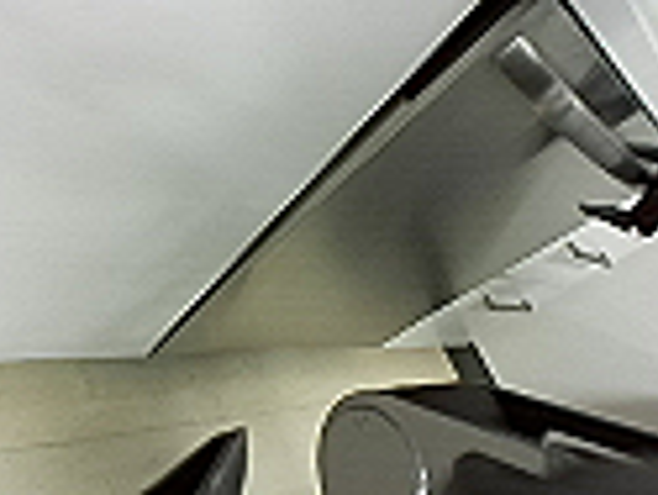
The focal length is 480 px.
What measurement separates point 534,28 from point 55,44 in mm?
377

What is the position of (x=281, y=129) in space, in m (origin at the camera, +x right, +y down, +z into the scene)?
(-0.045, -0.112, 0.448)

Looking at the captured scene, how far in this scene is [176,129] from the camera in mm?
410

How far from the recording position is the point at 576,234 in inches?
39.55

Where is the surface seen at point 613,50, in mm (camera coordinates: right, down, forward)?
(282, -196, 483)

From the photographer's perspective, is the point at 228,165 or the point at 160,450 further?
the point at 160,450

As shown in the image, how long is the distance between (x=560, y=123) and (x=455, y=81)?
0.130m

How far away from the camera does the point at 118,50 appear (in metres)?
0.337

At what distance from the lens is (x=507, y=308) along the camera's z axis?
1.266 m

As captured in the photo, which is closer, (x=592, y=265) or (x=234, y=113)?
(x=234, y=113)

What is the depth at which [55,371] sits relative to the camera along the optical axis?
0.785 metres

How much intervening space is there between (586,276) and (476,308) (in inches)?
13.37

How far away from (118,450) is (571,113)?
2.657 ft

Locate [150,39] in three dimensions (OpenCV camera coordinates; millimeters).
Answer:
(-128, -149, 338)

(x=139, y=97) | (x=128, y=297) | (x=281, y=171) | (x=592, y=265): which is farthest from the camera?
(x=592, y=265)

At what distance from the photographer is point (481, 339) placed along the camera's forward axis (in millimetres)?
1522

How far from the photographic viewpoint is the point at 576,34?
436mm

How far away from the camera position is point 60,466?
72.4cm

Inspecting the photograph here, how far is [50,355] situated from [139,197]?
39.4 centimetres

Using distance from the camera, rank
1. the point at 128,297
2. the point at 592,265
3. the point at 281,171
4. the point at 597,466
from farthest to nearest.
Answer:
1. the point at 592,265
2. the point at 128,297
3. the point at 281,171
4. the point at 597,466

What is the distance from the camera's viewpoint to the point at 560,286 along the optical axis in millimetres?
1312

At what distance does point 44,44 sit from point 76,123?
0.070 m

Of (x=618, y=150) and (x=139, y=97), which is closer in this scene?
(x=139, y=97)
